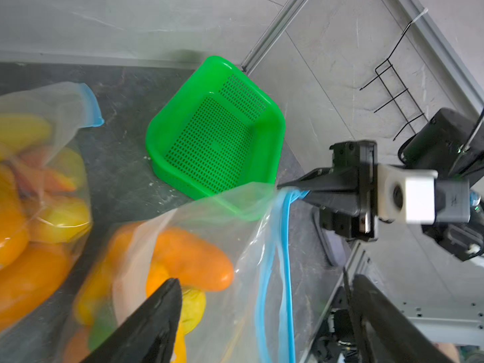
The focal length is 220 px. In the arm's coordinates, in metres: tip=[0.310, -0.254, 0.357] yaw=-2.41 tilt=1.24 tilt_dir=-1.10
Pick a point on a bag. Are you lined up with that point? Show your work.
Bag: at (17, 199)
Going straight down, the gripper lands at: (114, 338)
Error right in the image ≈ -0.146 m
Error up in the image ≈ 0.100 m
Image right, in the arm's axes = (cos(yaw), sin(yaw)) = (cos(-2.41), sin(-2.41)) = (-0.744, -0.668)
Image up, in the arm's axes = (-sin(yaw), cos(yaw)) = (0.668, -0.744)
Move = error right · image right + error up · image up = -0.146 · (-0.744, -0.668) + 0.100 · (0.668, -0.744) = (0.175, 0.023) m
New position = tip + move = (0.310, -0.254) + (0.175, 0.023) = (0.485, -0.231) m
Length of the move = √(0.175² + 0.023²) = 0.177 m
Lined up (within 0.02 m)? 0.177 ≥ 0.02, so no
